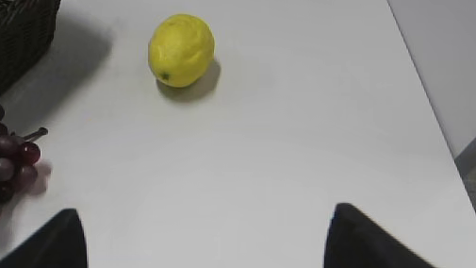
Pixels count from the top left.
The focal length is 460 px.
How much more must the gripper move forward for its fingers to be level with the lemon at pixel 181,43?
31.9 centimeters

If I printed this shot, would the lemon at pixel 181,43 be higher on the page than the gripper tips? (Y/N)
Y

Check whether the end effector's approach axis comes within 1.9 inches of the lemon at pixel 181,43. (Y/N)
Y

